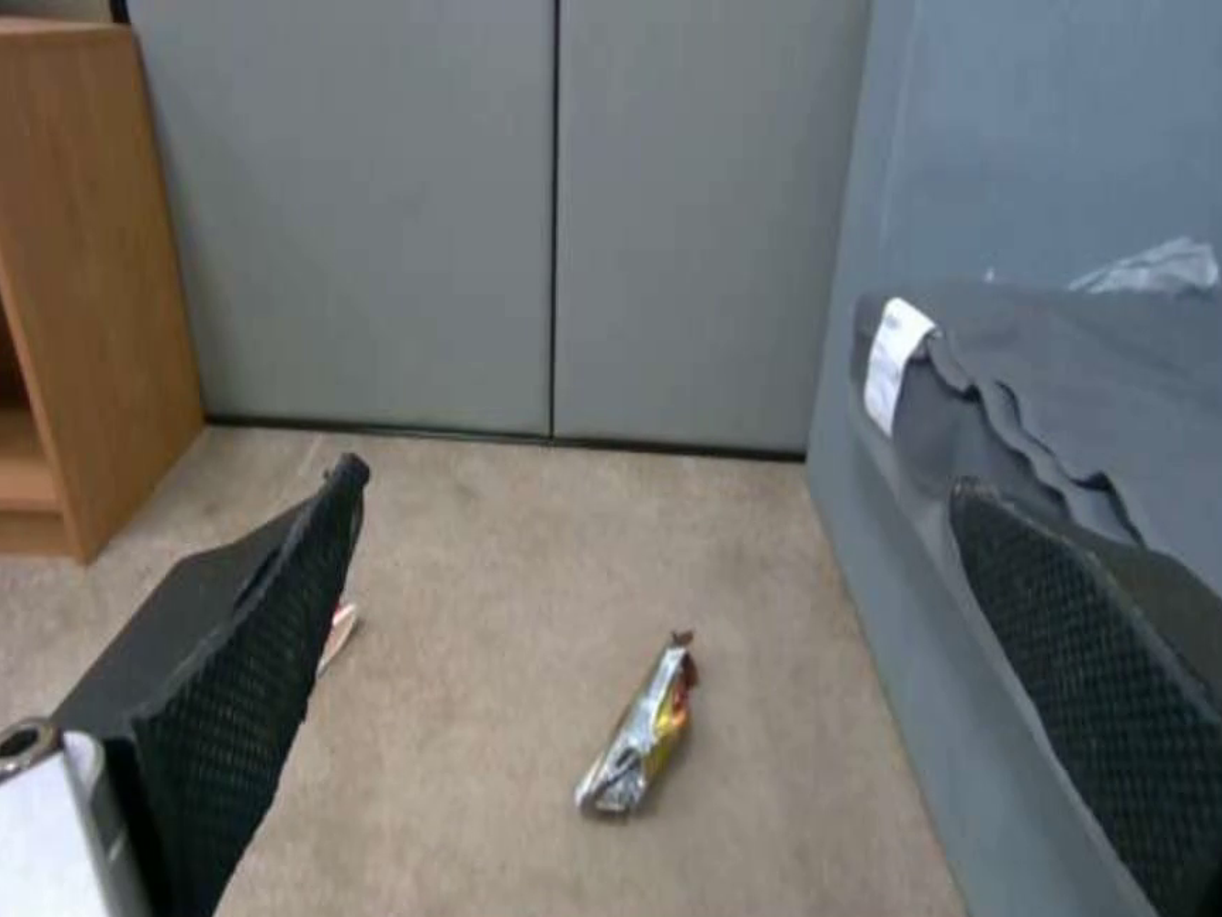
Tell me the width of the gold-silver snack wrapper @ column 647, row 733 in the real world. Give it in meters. Around 0.056 meters
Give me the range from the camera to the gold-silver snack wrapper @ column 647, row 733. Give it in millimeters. Around 630 millimeters
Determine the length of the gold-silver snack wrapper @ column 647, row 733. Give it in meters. Around 0.180 meters
